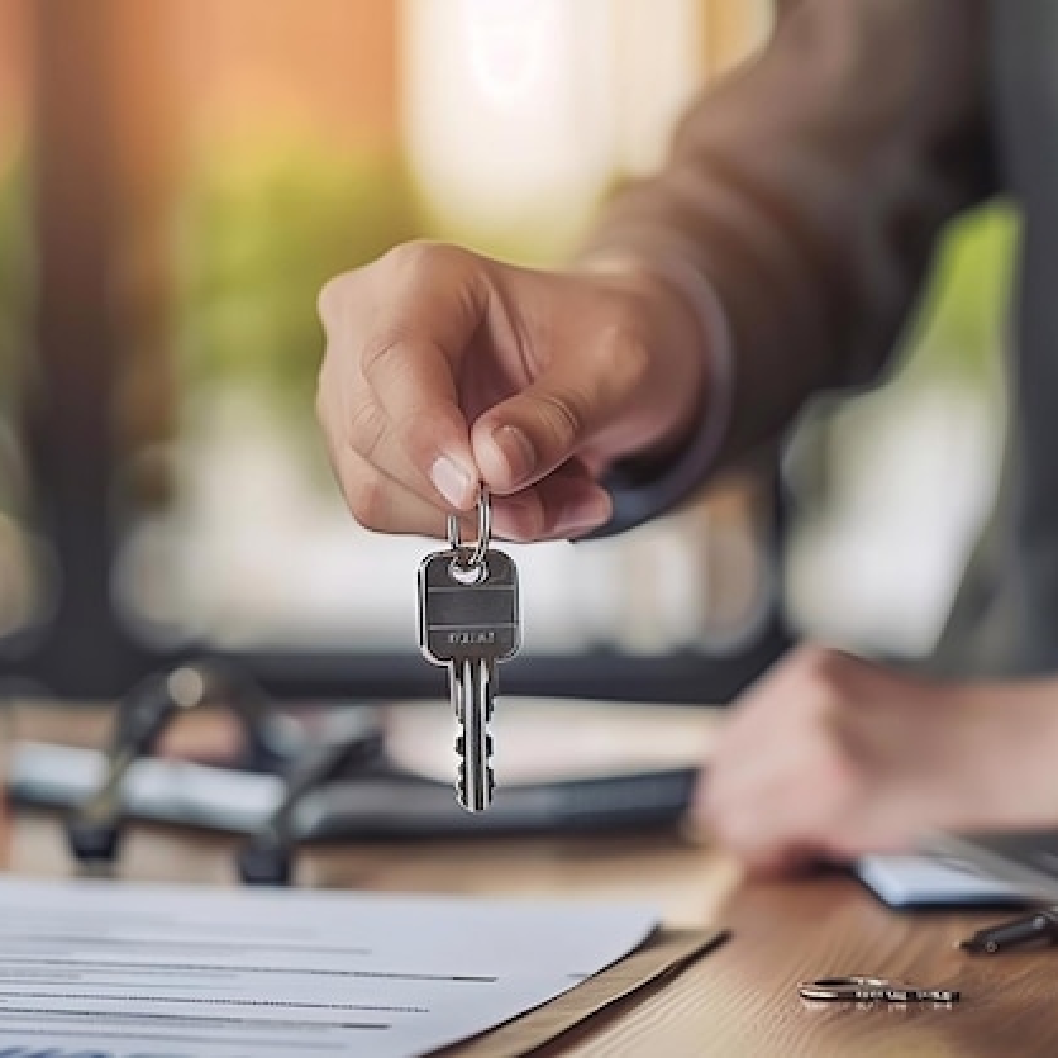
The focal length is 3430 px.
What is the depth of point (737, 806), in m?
1.109
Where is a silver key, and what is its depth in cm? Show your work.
Pixel: (472, 641)
Edges: (474, 811), (482, 489)
Size in pixels = sqrt((482 - 474)^2 + (811 - 489)^2) = 322 px
Real size: about 8.3 cm
Distance from the camera = focal length * real size / size in pixels = 3430 * 8.3 / 322 = 88.4 cm
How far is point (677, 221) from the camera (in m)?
1.306
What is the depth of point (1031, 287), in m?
1.398
